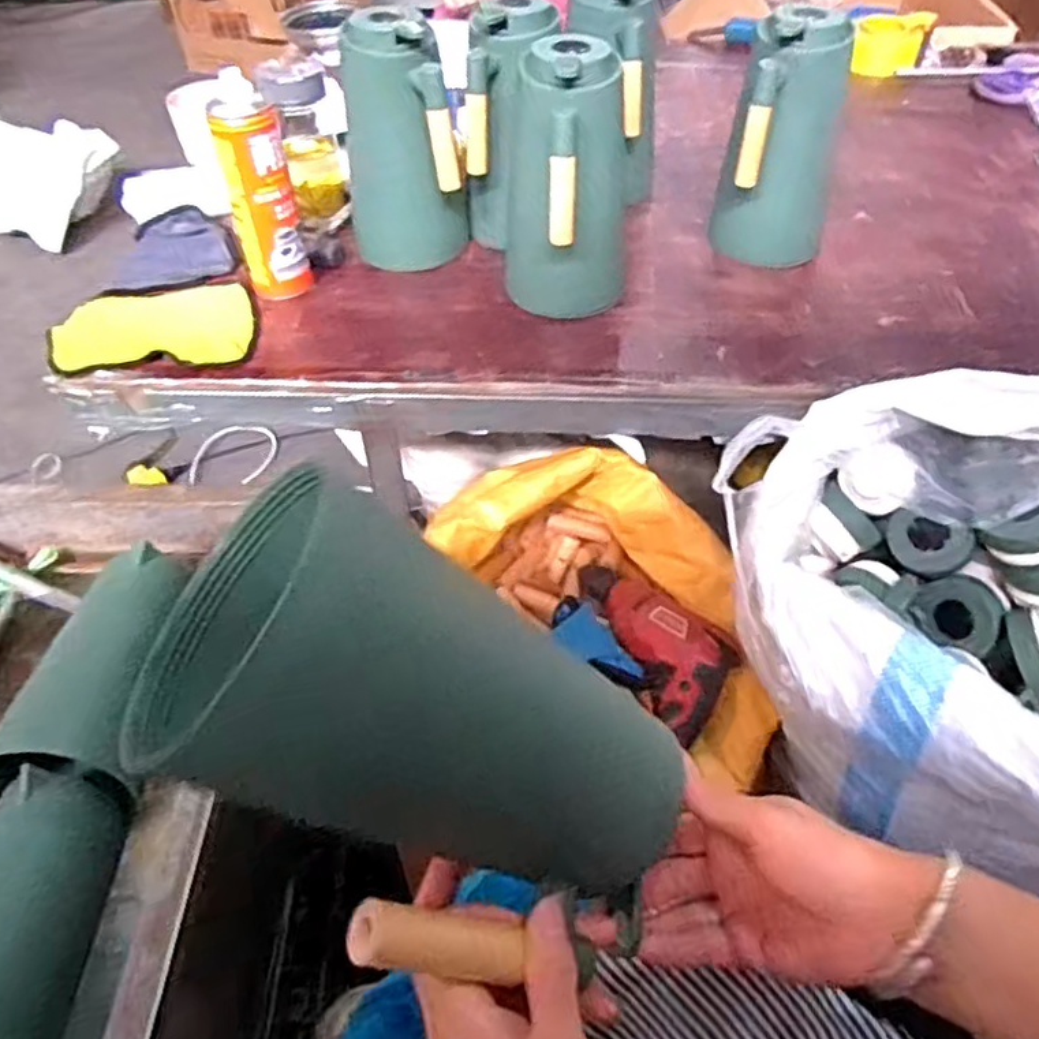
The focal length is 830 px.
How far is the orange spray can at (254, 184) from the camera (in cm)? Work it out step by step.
Endpoints: (237, 97), (287, 300)
Real size ≈ 21.2 cm
Size in pixels = sqrt((287 - 237)^2 + (300 - 97)^2) = 209 px
Depth = focal length * real size / size in pixels = 830 * 21.2 / 209 = 84.2 cm
